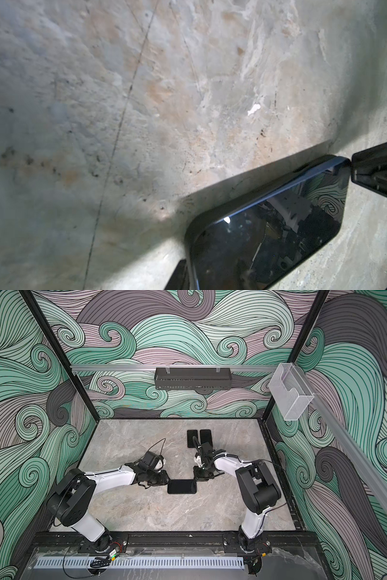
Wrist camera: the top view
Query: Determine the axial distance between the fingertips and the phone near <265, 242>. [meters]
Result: ~0.029m
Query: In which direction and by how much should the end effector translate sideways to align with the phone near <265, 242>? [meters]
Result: 0.037m to the right
